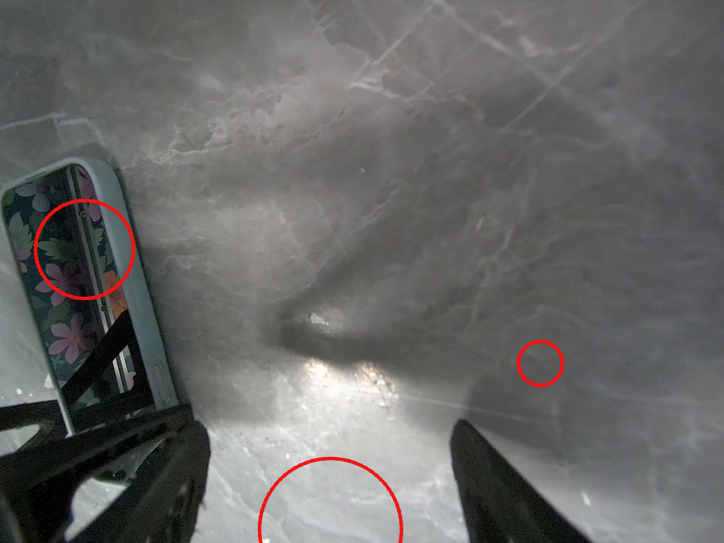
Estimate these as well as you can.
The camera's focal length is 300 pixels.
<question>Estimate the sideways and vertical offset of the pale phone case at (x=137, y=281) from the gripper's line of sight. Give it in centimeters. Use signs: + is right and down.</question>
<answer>-8.4, -1.9</answer>
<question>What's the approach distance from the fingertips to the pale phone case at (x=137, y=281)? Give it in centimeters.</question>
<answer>5.9</answer>
